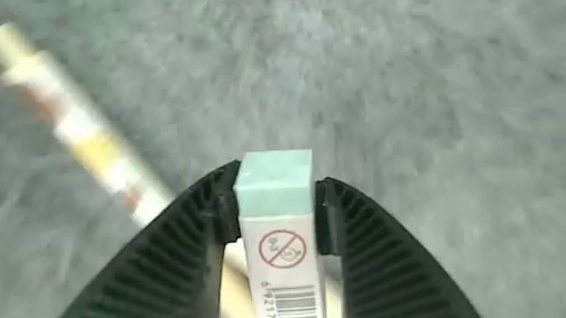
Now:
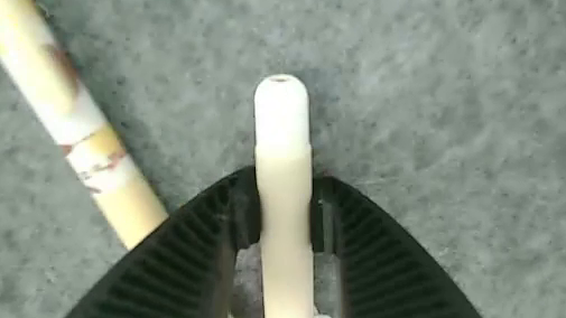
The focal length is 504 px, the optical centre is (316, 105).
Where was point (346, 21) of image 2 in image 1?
[351, 72]
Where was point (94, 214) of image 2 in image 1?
hidden
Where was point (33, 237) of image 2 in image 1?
hidden
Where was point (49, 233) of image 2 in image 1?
hidden
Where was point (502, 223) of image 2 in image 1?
[486, 206]
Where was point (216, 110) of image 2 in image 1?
[264, 143]
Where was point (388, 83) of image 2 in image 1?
[387, 111]
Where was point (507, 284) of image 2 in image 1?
[496, 252]
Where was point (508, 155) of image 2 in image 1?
[484, 154]
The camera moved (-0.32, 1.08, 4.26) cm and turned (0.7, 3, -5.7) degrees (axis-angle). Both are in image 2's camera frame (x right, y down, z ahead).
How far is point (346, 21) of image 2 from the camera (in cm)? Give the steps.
Match in image 1: (351, 72)
Lens distortion: small
With the camera's turn undone = (351, 72) rotated by (-0.7, -3, 5.7) degrees = (327, 81)
Disparity in y = 81 - 21 = 60 px
Pixels from centre = 81 - 105 = -24 px
Depth = (focal length * move down - pixels from centre * move ahead) / disparity = (504 * 1.08 - (-24) * 4.26) / 60 = (544.32 - (-102.24)) / 60 = 646.56 / 60 = 10.8 cm
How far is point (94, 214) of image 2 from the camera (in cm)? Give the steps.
Match in image 1: hidden, so can't triangulate
Estimated depth: about 12.2 cm
